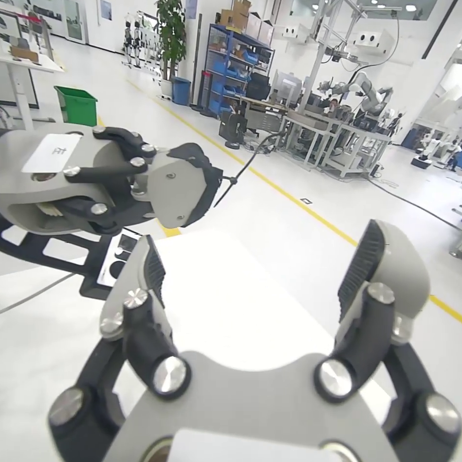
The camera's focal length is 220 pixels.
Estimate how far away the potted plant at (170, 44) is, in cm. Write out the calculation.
Real size ≈ 47.1 cm
Edge pixels: (162, 45), (185, 43)
Size in pixels = √((185 - 162)² + (45 - 43)²) = 23 px
Depth = focal length · real size / size in pixels = 220 · 47.1 / 23 = 450.5 cm
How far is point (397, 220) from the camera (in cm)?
282.7
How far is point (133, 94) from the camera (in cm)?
441.0
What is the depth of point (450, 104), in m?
5.32
